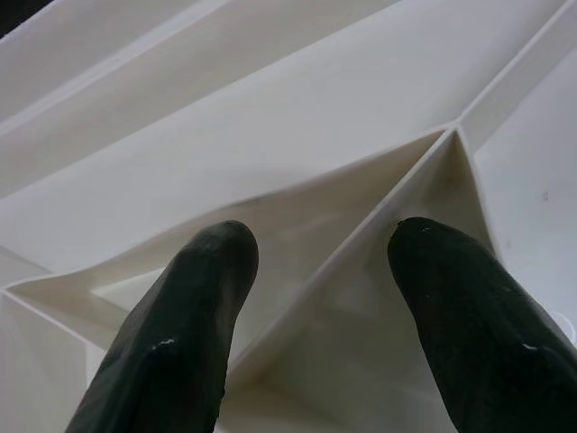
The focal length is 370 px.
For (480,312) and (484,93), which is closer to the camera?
(480,312)

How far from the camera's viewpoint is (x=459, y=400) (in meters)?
0.068

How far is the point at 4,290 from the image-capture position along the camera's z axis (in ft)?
0.514

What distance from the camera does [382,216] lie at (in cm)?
10.4

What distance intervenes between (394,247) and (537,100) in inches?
2.67

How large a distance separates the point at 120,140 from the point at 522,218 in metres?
0.172

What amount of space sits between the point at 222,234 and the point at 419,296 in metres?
0.047

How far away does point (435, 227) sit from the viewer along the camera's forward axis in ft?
0.283

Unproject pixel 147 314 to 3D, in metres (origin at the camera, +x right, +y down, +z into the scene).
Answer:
(-0.025, 0.017, 0.063)

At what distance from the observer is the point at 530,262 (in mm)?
104

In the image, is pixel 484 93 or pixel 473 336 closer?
pixel 473 336

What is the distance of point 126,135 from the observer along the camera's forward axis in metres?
0.177

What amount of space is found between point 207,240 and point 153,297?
0.74 inches

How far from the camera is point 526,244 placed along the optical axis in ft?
0.345

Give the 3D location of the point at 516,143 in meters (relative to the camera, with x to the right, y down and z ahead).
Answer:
(0.069, -0.022, 0.111)

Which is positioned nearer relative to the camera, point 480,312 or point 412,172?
point 480,312

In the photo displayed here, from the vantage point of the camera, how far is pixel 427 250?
3.13 inches

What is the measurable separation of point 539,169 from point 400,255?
2.18 inches

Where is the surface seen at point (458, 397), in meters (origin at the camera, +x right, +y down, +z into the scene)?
(0.031, 0.034, 0.068)

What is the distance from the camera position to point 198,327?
0.201 feet
